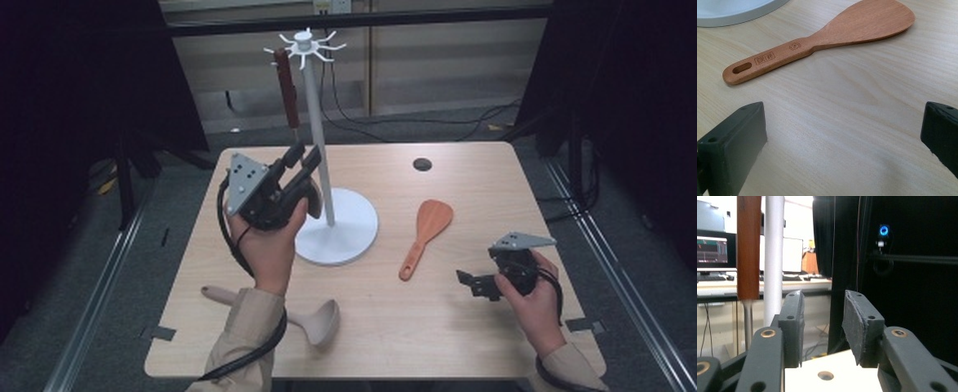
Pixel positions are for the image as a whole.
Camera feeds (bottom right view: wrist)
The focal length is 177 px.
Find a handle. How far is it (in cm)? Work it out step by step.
Position in the image: (748, 245)
Edge pixels: (737, 248), (759, 248)
Size in pixels = 759 - 737 = 22 px
Physical size ≈ 1.6 cm
Distance from the camera = focal length × physical size / size in pixels = 177 × 1.6 / 22 = 12.9 cm
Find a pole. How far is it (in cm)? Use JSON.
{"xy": [774, 257], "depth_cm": 16.4}
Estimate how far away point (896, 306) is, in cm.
125.4
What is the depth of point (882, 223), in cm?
129.1
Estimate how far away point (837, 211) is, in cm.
123.0
